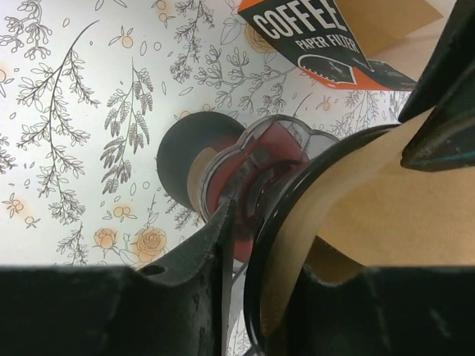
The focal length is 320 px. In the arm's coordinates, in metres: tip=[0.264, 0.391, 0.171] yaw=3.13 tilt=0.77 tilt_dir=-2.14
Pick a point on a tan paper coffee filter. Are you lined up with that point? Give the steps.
Tan paper coffee filter: pixel (417, 218)
Where the gripper would land, going straight down: (189, 163)
Error right in the image ≈ 0.048 m
Error up in the image ≈ 0.004 m
Image right, in the arm's axes = (cos(yaw), sin(yaw)) = (cos(3.13), sin(3.13)) = (-1.000, 0.012)
Image up, in the arm's axes = (-sin(yaw), cos(yaw)) = (-0.012, -1.000)
Move = error right × image right + error up × image up = 0.048 × (-1.000, 0.012) + 0.004 × (-0.012, -1.000) = (-0.048, -0.003) m
New position = tip + move = (0.264, 0.391) + (-0.048, -0.003) = (0.216, 0.388) m
Length of the move = √((-0.048)² + (-0.003)²) = 0.048 m
Lined up (within 0.02 m)? 0.048 ≥ 0.02, so no
